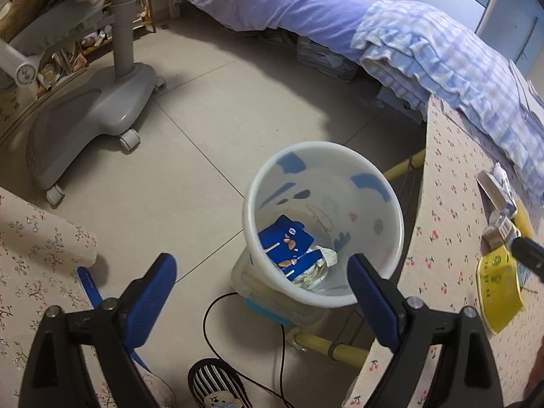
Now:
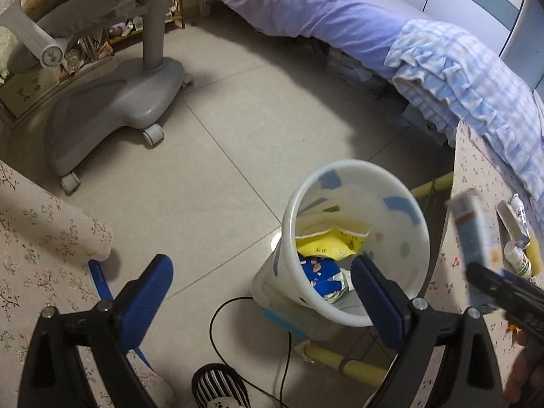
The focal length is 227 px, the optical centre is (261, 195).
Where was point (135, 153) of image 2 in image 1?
[114, 159]
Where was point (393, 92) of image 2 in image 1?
[365, 76]
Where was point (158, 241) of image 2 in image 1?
[143, 244]
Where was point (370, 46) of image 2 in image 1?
[336, 31]
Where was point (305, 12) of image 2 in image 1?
[270, 4]
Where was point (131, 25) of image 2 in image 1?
[103, 34]
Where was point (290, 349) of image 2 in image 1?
[284, 340]
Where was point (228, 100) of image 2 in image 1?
[200, 99]
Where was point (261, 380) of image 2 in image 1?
[256, 372]
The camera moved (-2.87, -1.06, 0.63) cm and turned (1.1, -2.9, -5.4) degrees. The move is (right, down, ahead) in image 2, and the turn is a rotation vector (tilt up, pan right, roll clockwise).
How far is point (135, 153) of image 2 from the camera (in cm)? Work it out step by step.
Same point in image 1: (114, 159)
Lens distortion: too large to triangulate
Depth by eye ≈ 60.4 cm
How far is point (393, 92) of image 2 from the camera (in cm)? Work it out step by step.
Same point in image 1: (365, 76)
Lens distortion: too large to triangulate
Depth by eye ≈ 86.6 cm
